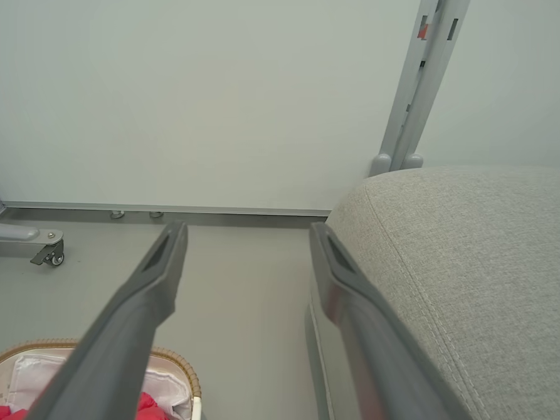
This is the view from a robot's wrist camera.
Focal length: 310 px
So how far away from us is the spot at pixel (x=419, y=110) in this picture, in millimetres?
668 millimetres
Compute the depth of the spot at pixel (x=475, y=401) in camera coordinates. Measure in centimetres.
21.7 centimetres
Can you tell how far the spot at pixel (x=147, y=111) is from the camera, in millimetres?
612 millimetres
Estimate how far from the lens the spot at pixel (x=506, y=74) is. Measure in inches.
24.9 inches
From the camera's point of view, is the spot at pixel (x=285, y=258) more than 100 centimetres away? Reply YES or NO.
NO
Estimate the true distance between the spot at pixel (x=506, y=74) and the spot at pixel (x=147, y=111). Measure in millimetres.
716 millimetres
